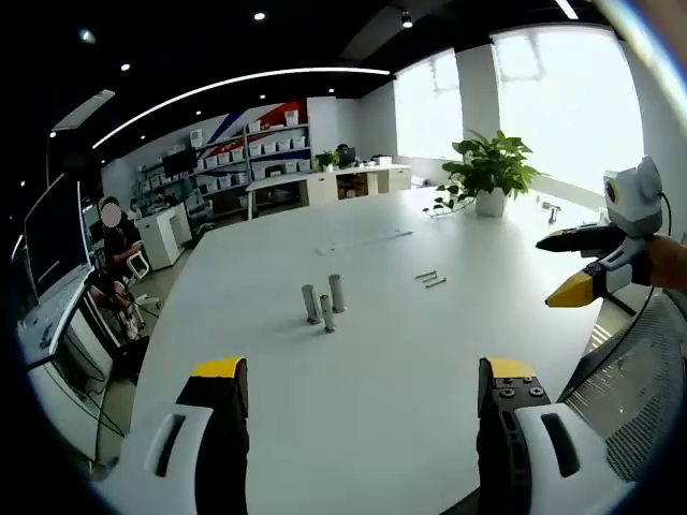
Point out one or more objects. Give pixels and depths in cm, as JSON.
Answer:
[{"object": "potted plant", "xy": [492, 172], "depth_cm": 68.9}]

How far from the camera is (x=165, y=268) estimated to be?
7.981 ft

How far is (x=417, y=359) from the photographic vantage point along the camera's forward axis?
0.276m

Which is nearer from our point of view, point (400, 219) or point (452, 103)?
point (400, 219)

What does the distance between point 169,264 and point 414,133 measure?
15.016 ft

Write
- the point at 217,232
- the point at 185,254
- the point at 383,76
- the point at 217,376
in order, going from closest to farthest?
the point at 217,376 → the point at 217,232 → the point at 185,254 → the point at 383,76

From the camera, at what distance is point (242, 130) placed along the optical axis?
4107 mm

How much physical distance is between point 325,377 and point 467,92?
337.7cm

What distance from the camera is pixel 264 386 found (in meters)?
0.246

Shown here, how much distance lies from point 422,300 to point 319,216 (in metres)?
0.662

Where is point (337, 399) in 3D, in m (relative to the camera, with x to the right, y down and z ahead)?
(-0.024, 0.164, 0.232)

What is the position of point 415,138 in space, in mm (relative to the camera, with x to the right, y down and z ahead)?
(1041, -2203, 3576)

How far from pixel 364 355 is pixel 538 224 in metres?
0.899

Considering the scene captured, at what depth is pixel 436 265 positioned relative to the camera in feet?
1.631

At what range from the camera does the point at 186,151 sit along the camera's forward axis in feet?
8.409

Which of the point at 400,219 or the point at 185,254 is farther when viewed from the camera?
the point at 185,254

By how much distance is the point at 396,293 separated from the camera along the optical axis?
0.418 metres

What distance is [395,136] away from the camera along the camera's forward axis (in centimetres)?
406.5
